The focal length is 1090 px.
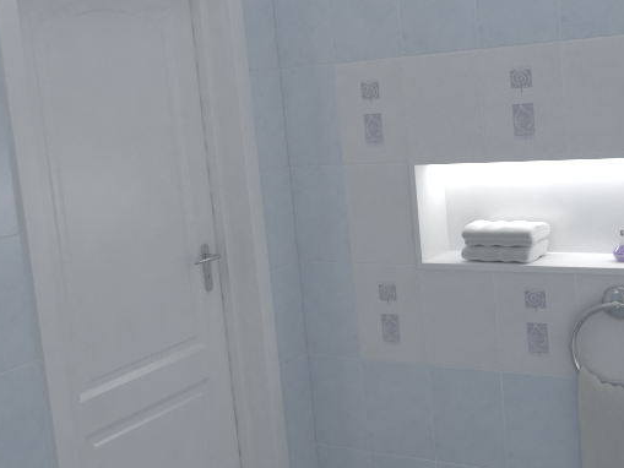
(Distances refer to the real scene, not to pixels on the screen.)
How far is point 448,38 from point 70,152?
119cm

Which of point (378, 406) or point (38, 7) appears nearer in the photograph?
point (38, 7)

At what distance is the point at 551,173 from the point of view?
344cm

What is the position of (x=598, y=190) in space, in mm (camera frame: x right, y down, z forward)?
(869, -133, 3373)

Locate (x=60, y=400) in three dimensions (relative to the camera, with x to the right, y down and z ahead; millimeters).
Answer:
(-660, 436, 2817)

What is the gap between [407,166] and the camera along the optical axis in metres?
3.49

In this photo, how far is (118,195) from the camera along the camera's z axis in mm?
3187

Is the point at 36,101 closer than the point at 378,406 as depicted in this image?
Yes

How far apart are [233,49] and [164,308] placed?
846mm

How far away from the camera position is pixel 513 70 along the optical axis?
3.24m

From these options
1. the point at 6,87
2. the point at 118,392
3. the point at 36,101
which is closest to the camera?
the point at 6,87

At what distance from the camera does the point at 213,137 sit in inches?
138

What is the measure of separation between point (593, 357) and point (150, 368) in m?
1.33

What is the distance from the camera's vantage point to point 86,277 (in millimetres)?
3078

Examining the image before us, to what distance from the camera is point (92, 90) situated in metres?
3.09

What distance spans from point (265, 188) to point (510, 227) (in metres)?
0.81

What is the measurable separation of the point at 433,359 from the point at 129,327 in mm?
1008

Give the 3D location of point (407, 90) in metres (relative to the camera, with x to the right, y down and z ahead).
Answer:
(0.30, -0.45, 3.44)

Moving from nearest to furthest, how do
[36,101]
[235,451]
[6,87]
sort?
[6,87] → [36,101] → [235,451]

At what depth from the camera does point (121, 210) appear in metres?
3.20

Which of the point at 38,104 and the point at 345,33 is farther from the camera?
the point at 345,33

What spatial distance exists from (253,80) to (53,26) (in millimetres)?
792

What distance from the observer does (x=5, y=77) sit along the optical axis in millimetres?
2653
